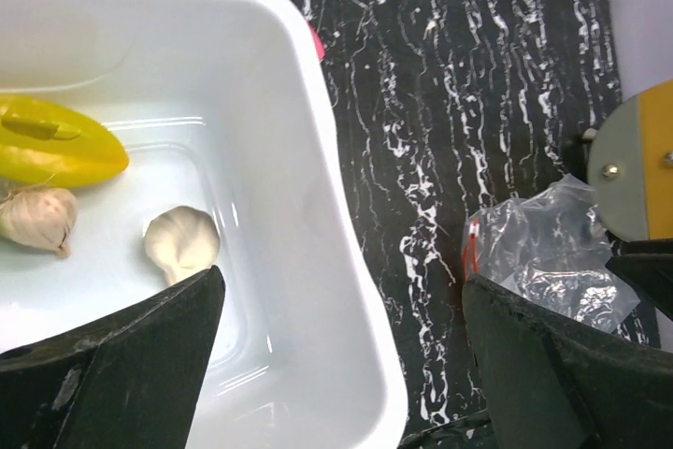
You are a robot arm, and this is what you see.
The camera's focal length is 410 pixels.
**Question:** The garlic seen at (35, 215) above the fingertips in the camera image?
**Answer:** yes

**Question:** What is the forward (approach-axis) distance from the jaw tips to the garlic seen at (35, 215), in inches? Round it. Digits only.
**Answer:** 4

